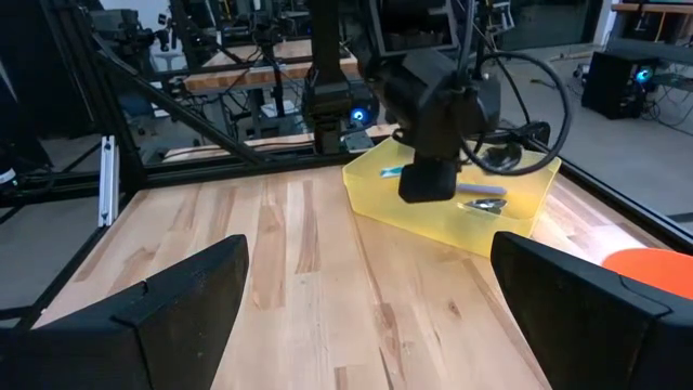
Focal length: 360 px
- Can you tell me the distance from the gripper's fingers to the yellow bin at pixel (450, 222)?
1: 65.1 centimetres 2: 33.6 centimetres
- 2
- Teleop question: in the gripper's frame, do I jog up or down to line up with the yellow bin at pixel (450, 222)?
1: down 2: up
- 1
